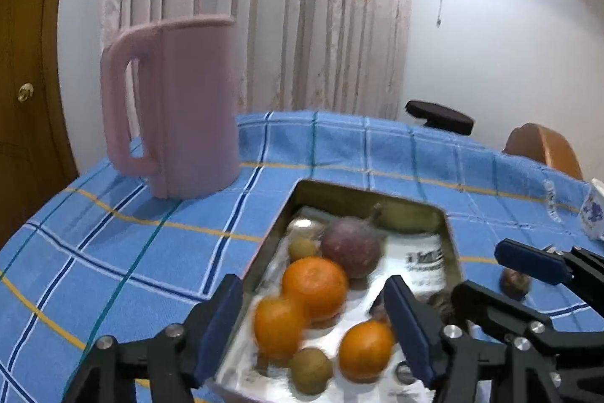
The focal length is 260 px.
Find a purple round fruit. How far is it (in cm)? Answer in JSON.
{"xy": [350, 241], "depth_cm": 18.9}
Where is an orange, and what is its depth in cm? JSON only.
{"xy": [317, 283], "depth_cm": 16.5}
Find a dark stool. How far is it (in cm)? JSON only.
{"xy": [441, 117], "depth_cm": 179.0}
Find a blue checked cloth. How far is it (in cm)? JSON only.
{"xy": [111, 258], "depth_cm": 19.4}
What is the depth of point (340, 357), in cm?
13.7
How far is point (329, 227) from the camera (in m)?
0.202
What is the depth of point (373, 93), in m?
1.960
